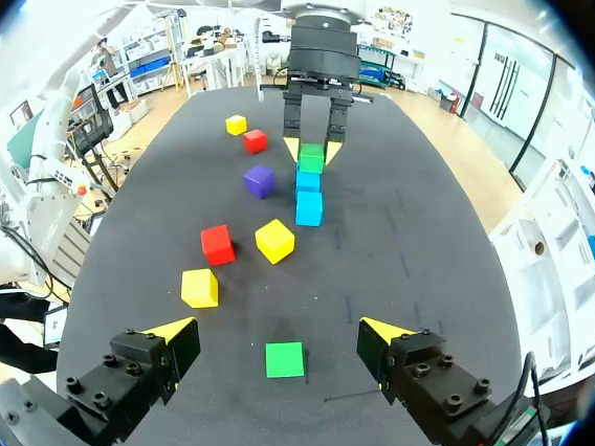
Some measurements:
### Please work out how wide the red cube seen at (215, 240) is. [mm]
32 millimetres

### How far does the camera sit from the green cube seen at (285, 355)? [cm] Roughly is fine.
17 centimetres

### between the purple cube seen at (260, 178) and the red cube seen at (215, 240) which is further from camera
the purple cube

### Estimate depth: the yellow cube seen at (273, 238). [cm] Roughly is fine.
23 centimetres

